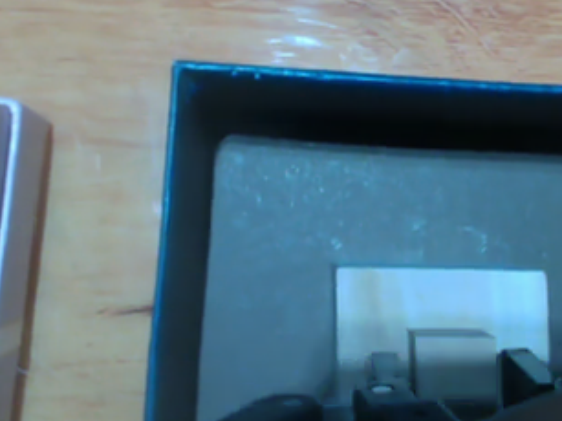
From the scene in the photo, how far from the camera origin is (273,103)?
0.861 feet

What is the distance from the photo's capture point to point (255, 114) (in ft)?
0.92

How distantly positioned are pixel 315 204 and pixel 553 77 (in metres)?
0.10

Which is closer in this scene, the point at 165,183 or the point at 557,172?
the point at 165,183

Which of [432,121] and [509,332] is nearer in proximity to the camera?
[509,332]

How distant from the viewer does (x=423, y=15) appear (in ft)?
0.98

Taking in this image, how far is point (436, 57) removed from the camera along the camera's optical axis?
0.981 ft

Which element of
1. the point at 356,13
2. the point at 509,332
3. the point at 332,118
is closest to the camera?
the point at 509,332

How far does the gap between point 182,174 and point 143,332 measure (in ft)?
0.26

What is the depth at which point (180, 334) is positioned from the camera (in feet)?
0.86

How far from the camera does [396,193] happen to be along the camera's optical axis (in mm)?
291

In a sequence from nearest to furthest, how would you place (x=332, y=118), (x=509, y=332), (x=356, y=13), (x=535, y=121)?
(x=509, y=332)
(x=535, y=121)
(x=332, y=118)
(x=356, y=13)

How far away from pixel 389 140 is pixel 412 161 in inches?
0.45

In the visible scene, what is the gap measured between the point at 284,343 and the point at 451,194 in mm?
78

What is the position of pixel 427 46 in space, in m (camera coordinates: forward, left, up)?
(0.299, -0.054, 0.060)

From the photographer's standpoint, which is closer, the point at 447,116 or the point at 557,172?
the point at 447,116

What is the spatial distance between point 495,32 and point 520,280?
0.366ft

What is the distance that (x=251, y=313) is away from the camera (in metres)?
0.29

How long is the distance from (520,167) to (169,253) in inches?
5.13

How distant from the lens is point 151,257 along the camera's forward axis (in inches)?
11.83

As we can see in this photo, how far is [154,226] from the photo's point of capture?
30.1 centimetres

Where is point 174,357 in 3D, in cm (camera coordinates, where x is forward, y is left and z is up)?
(25.4, 3.2, -4.5)

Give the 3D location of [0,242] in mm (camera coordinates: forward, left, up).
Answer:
(270, 90, -10)
